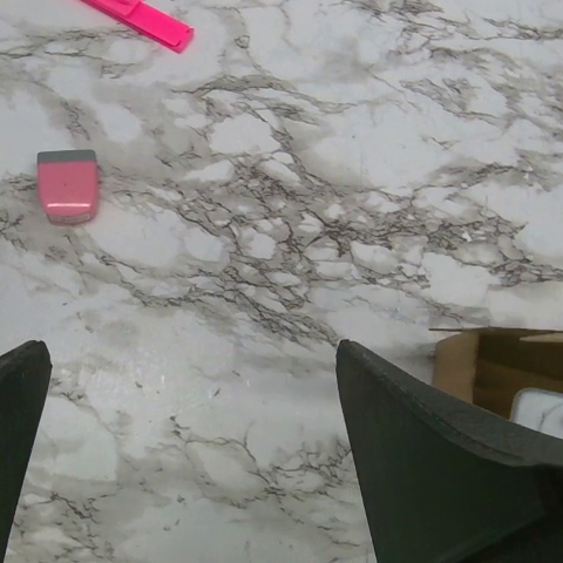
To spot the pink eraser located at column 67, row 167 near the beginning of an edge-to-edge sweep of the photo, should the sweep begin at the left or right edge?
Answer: Left
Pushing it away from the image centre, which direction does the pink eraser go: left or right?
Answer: Left
